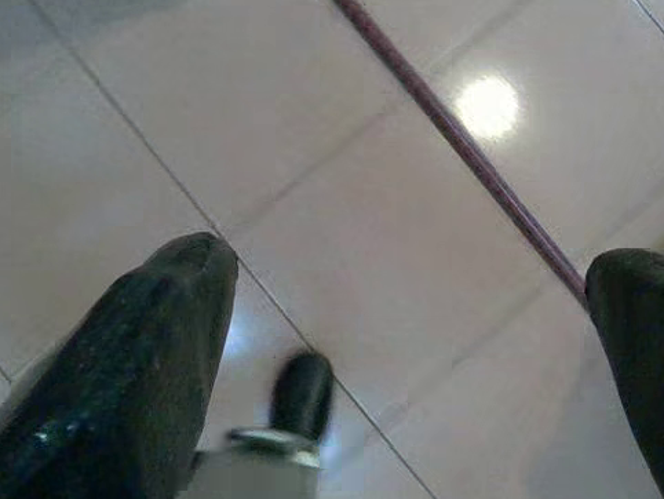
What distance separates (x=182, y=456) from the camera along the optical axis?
82 mm

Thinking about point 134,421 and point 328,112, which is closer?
point 134,421

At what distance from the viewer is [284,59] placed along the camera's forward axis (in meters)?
0.655

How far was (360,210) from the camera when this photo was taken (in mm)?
650

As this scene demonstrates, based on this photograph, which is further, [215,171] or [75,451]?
[215,171]

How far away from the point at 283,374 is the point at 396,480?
180 millimetres

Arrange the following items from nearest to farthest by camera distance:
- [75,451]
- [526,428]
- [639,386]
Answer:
[75,451] < [639,386] < [526,428]

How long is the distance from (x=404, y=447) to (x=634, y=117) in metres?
0.483

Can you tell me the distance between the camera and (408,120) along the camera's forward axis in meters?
0.653

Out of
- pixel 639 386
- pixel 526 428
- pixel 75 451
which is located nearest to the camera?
pixel 75 451

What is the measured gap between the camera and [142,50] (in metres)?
0.659

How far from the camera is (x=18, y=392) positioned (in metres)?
0.063

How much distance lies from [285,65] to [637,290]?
621mm

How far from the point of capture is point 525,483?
64.2cm

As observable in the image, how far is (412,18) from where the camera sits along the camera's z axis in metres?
0.656

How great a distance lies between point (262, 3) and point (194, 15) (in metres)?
0.080

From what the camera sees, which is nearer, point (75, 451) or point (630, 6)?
point (75, 451)

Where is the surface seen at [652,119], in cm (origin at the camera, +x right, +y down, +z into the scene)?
(39.3, -16.0, 65.9)

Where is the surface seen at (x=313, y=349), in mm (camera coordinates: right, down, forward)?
(-21, 116, 653)

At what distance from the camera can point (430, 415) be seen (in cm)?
64.5

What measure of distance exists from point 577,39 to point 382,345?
0.441 m

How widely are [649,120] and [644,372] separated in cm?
69.3

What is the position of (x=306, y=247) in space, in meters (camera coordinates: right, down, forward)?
(-0.029, -0.003, 0.650)
